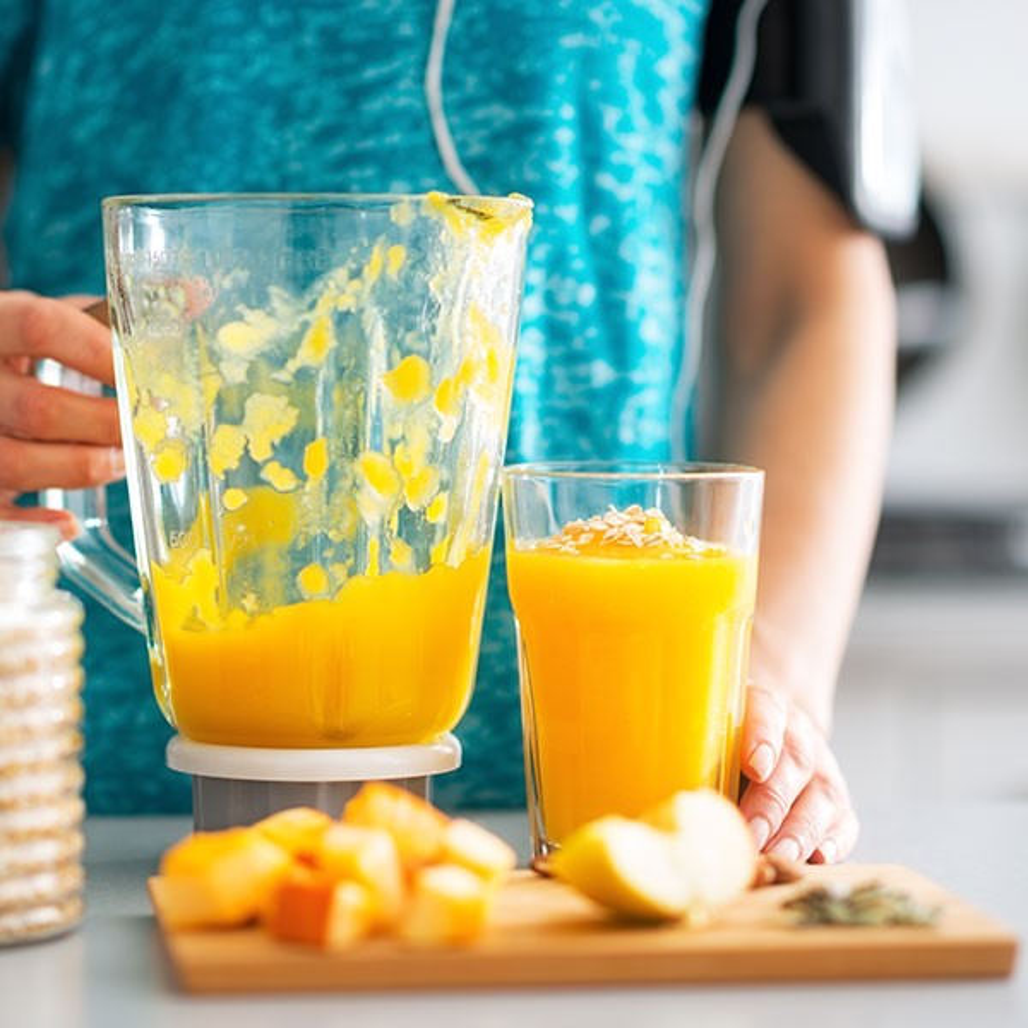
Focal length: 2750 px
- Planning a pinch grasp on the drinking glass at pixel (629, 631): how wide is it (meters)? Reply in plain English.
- The width of the drinking glass at pixel (629, 631) is 0.087 m.
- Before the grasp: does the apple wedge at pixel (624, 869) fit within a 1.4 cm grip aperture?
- no
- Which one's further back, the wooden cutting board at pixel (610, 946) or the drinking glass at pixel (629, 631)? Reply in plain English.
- Of the wooden cutting board at pixel (610, 946) and the drinking glass at pixel (629, 631), the one farther from the camera is the drinking glass.
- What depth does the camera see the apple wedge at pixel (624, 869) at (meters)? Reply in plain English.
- The range from the camera to the apple wedge at pixel (624, 869) is 0.903 m.
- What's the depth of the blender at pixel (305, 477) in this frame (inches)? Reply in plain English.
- The camera is separated from the blender at pixel (305, 477) by 39.8 in.
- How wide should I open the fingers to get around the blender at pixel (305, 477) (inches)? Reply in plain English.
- Width-wise, the blender at pixel (305, 477) comes in at 6.5 in.
